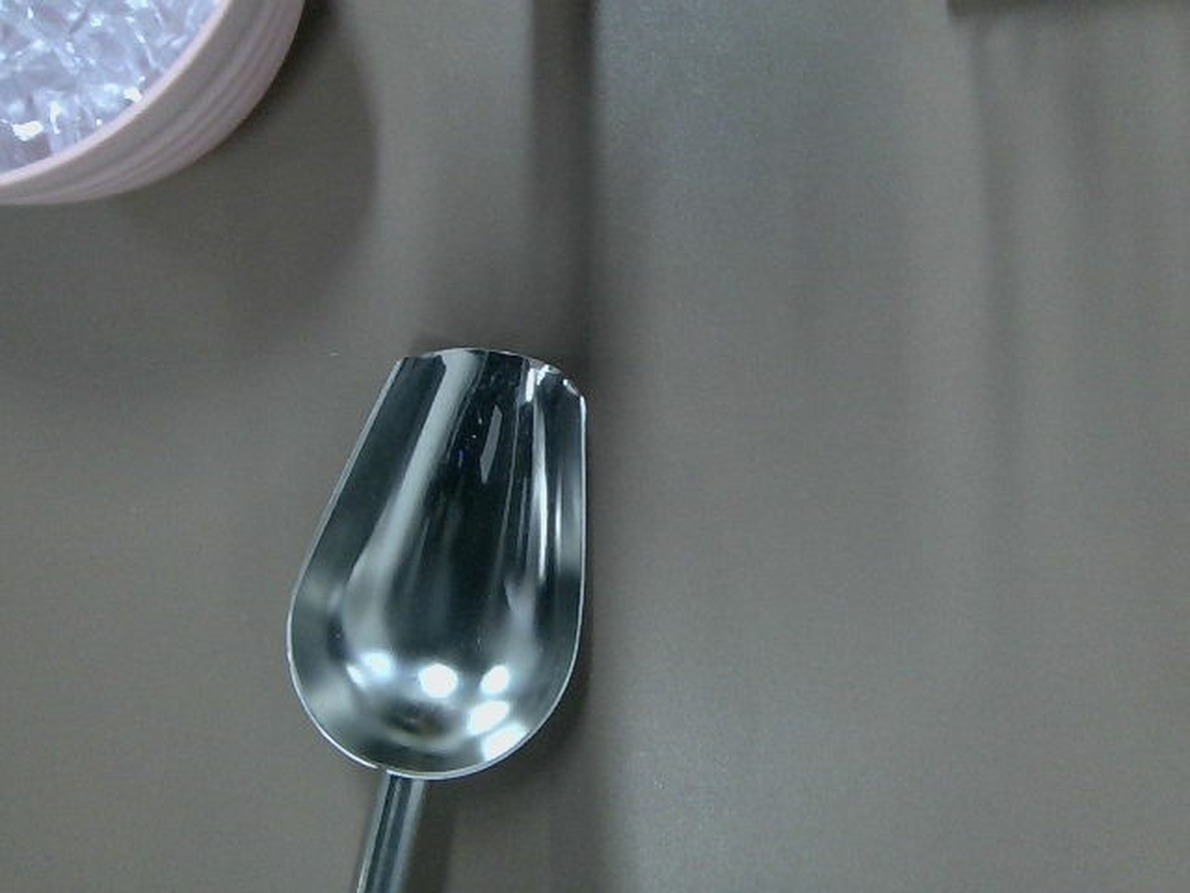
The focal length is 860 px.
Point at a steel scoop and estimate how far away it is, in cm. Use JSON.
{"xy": [436, 613], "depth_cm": 29.6}
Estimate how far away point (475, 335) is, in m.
0.33
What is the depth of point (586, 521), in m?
0.31
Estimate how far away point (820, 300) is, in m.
0.32
